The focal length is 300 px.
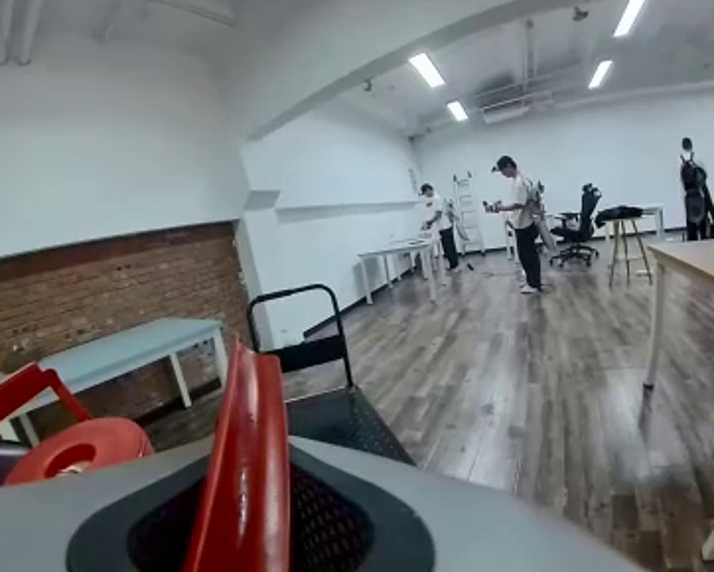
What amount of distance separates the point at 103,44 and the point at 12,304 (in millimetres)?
2068

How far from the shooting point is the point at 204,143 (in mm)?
2109

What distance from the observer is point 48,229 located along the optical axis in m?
1.078

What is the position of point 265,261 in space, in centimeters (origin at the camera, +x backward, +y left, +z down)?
(-257.1, 81.3, -22.9)

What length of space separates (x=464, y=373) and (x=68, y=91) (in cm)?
332.6

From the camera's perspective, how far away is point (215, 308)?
2.269 meters

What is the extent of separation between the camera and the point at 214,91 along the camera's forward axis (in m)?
2.236

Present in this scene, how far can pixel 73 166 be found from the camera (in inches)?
47.55

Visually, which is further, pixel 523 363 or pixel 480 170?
pixel 480 170

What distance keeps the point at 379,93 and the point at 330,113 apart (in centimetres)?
118.8

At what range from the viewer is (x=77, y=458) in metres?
0.083

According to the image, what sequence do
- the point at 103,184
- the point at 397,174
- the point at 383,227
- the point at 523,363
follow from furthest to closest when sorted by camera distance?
the point at 397,174 → the point at 383,227 → the point at 523,363 → the point at 103,184

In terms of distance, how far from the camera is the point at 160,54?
176.4cm

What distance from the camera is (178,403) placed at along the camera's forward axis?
186.3 cm

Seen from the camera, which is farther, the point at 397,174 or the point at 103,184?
the point at 397,174

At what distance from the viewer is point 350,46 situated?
67.63 inches

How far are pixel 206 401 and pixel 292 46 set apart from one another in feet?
9.340

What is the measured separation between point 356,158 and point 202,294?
3412 millimetres

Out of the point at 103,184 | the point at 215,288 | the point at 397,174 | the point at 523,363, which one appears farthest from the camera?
the point at 397,174

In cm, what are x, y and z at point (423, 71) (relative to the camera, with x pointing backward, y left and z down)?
(-330.2, -94.2, -255.8)

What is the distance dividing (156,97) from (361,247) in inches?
131.74

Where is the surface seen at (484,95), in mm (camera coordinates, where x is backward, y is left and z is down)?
(-5560, -2753, -3738)

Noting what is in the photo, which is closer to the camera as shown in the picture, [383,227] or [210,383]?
[210,383]
